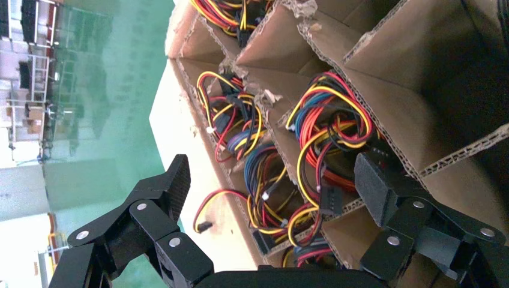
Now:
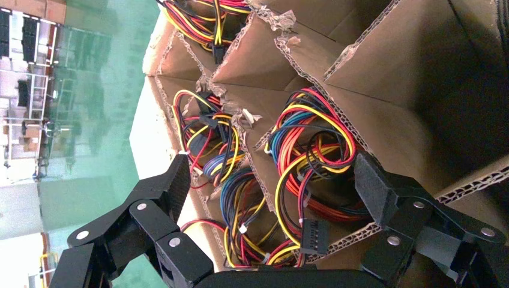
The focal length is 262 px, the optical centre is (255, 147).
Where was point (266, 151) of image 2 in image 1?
[287, 127]
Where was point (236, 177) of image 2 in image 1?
[259, 151]
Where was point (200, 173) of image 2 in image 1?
[223, 149]
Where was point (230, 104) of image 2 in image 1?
[252, 85]
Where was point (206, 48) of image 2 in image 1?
[227, 32]
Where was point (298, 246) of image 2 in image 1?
[316, 207]
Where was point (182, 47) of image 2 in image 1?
[205, 31]
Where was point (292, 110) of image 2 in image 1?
[314, 91]
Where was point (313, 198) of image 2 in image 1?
[328, 170]
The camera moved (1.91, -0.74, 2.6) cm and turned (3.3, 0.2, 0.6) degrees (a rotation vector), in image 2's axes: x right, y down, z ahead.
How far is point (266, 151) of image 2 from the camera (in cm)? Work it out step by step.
Same point in image 1: (287, 127)
Lens distortion: small
Corrected for the turn = (287, 127) rotated by (-3.3, -0.2, -0.6) degrees = (286, 142)
Shift in x = 286 - 266 = 20 px
Pixels from centre = 286 - 255 = 31 px
Depth = (focal length * move right - pixels from centre * move ahead) / shift = (262 * 1.91 - 31 * 2.6) / 20 = (500.42 - 80.6) / 20 = 419.82 / 20 = 21.0 cm
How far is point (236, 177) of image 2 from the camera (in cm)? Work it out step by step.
Same point in image 1: (259, 151)
Lens distortion: small
Corrected for the turn = (259, 151) rotated by (-3.3, -0.2, -0.6) degrees = (258, 166)
Shift in x = 258 - 236 = 22 px
Pixels from centre = 258 - 255 = 3 px
Depth = (focal length * move right - pixels from centre * move ahead) / shift = (262 * 1.91 - 3 * 2.6) / 22 = (500.42 - 7.8) / 22 = 492.62 / 22 = 22.4 cm
